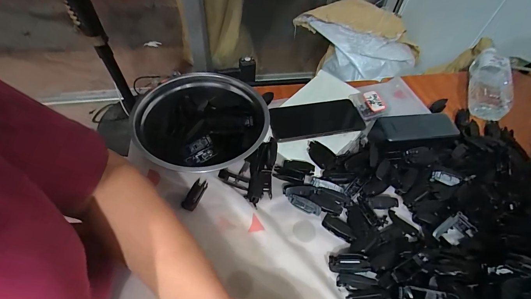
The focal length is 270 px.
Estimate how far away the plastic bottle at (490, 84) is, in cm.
55.9
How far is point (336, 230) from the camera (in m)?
0.373
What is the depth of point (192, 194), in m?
0.391
